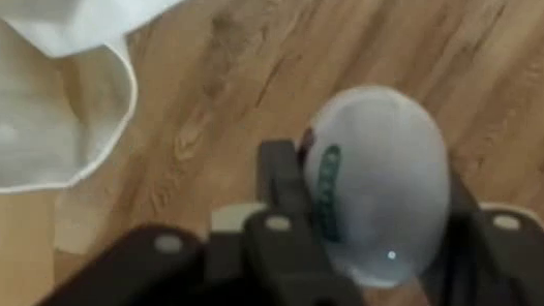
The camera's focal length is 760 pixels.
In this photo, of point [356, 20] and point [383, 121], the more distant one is point [356, 20].
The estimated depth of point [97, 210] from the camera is 1.23 m.
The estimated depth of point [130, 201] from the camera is 1.25 m.
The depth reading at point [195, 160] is 1.25 m.
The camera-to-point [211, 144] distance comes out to 1.24 m.
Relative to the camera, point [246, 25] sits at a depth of 1.16 m.
